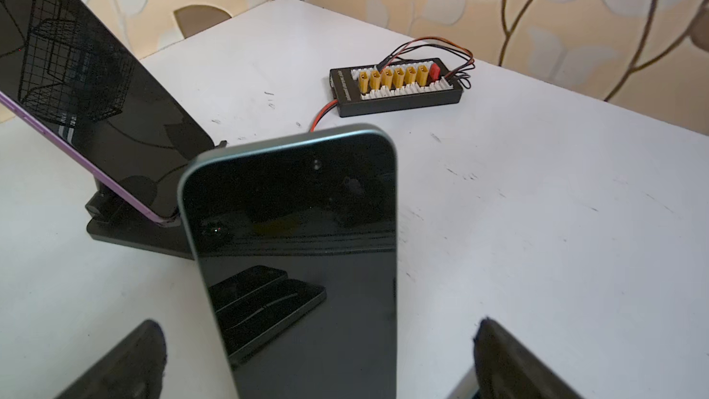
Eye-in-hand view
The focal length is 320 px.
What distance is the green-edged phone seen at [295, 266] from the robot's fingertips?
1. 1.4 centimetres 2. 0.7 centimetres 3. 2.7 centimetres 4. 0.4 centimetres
3. 2.7 centimetres
